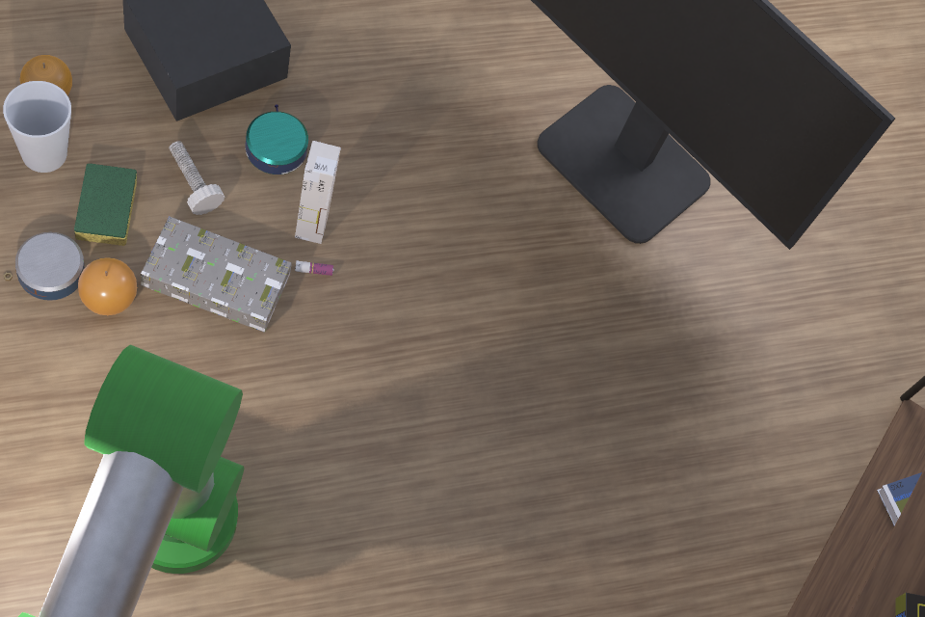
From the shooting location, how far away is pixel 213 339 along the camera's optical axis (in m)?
2.003

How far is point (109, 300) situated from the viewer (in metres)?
1.942

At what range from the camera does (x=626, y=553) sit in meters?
1.976

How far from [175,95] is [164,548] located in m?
0.614

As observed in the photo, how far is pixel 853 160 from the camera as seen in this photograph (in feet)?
6.015

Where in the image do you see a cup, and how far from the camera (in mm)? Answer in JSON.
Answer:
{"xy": [38, 119], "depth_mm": 2049}

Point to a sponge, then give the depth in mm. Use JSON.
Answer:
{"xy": [105, 204], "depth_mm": 2024}

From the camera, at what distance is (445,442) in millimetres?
1997

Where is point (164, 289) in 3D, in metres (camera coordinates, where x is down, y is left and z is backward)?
(-0.024, 0.387, -2.003)

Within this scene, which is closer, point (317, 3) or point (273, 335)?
point (273, 335)

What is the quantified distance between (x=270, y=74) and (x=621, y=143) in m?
0.506

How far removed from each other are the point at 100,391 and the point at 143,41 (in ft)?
2.645

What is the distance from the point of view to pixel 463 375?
204.0 centimetres

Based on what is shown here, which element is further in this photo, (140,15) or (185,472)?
(140,15)

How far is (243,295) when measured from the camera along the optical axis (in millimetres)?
1994

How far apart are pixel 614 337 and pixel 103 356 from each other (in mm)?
678

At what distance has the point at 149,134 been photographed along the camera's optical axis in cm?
211.1

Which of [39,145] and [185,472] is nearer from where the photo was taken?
[185,472]

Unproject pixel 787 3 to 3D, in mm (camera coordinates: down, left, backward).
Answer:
(-472, -504, -2389)
